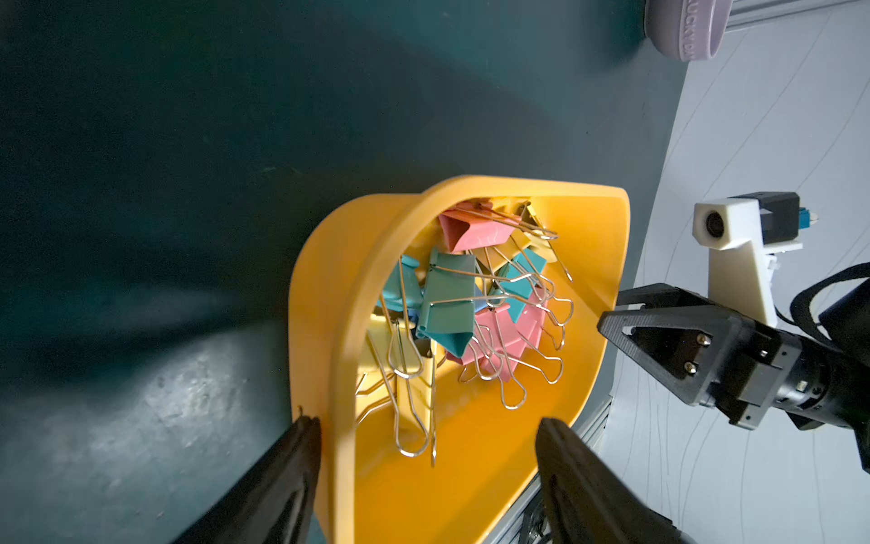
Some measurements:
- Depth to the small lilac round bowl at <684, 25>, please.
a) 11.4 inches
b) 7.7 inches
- a
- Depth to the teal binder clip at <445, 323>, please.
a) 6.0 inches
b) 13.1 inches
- a
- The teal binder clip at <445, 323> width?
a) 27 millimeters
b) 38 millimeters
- a
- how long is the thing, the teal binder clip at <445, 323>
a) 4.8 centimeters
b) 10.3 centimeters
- a
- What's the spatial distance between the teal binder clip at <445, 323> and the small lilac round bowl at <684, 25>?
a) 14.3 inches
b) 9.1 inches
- a
